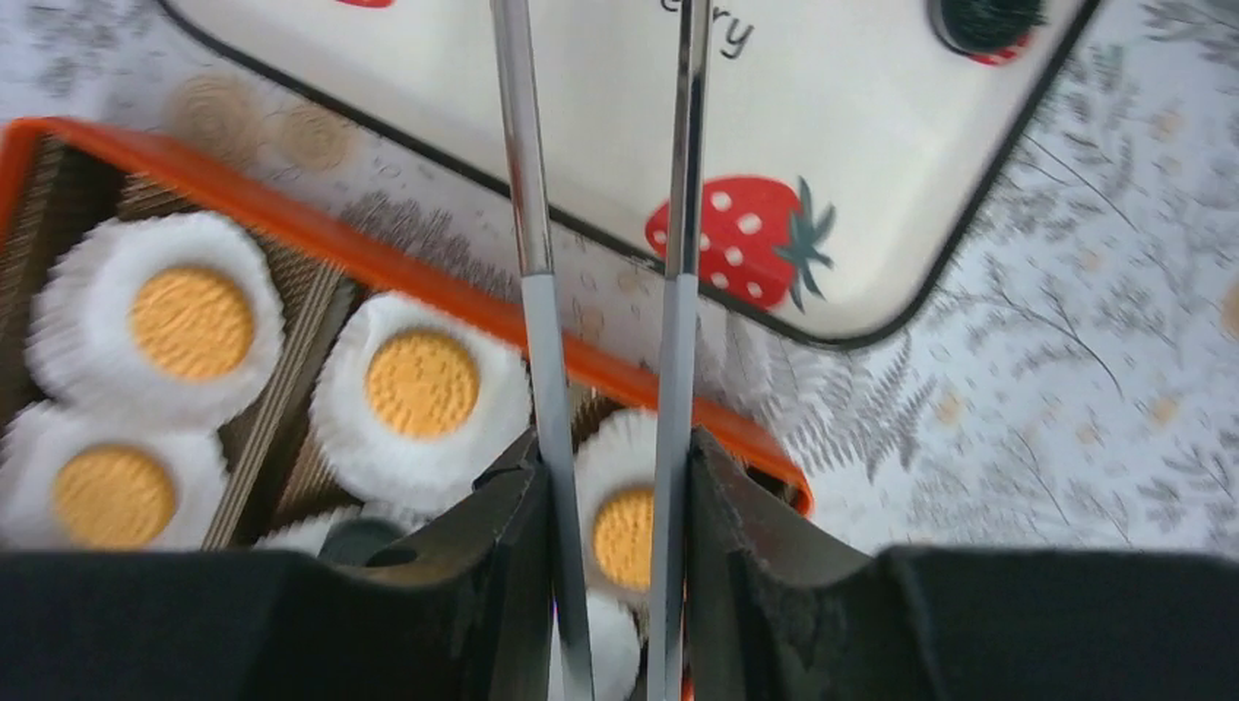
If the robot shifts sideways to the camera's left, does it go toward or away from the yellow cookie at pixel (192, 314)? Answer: Toward.
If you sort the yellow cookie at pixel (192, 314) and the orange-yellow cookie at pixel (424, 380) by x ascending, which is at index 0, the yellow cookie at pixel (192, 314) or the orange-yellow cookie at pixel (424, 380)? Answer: The yellow cookie.
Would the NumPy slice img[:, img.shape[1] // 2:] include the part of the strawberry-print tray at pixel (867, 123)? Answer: Yes.
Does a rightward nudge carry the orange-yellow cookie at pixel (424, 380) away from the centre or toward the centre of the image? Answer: Toward the centre.
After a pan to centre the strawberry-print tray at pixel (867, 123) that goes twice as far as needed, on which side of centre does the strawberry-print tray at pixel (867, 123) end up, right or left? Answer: Left.
